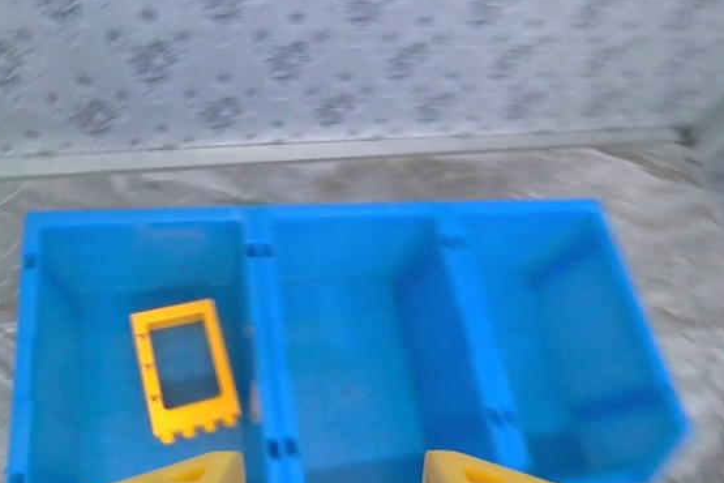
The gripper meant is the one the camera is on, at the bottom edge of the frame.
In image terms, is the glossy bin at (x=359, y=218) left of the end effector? no
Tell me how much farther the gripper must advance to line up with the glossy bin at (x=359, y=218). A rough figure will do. 31 cm in the pointing direction.
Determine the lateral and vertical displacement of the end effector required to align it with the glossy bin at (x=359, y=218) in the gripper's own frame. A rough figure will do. Shift 2 cm right and 5 cm down.
